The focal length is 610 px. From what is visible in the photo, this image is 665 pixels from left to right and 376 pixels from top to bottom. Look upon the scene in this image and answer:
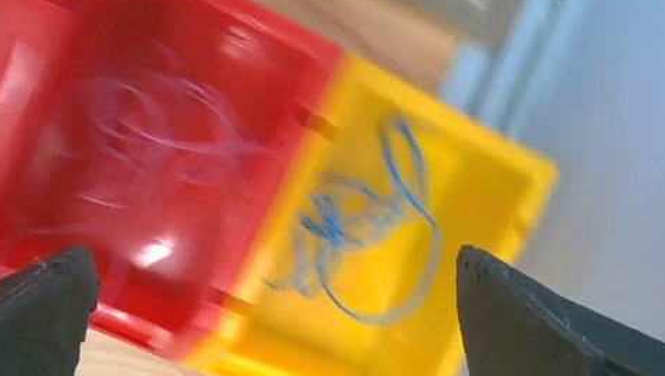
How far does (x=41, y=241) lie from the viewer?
0.299 m

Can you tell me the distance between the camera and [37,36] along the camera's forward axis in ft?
0.766

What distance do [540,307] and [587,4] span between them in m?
0.350

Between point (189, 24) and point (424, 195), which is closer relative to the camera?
point (189, 24)

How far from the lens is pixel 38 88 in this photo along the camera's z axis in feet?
0.783

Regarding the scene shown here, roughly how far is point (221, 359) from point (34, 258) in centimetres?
10.7

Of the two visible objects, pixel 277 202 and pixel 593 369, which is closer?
pixel 593 369

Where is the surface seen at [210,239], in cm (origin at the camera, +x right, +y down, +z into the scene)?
(-6.7, 2.8, 33.1)

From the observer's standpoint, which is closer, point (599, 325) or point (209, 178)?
point (599, 325)

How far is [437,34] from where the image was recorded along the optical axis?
359 mm

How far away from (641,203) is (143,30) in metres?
0.259

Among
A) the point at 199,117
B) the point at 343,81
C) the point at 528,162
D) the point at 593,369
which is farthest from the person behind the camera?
the point at 199,117

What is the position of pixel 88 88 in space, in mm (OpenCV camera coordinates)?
(-122, -49, 295)

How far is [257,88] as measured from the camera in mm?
330

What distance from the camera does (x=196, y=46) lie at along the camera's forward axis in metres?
0.317

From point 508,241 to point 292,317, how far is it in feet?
0.437

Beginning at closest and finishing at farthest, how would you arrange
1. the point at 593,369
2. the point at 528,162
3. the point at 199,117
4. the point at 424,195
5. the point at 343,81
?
the point at 593,369 < the point at 343,81 < the point at 528,162 < the point at 199,117 < the point at 424,195

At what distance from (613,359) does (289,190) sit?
19.9cm

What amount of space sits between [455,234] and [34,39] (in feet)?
0.761

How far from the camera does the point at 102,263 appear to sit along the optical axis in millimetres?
316

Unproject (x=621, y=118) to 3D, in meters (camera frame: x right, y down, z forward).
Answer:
(0.154, -0.037, 0.334)

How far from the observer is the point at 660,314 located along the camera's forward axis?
270mm

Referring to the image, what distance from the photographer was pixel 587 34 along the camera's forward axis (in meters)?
0.387
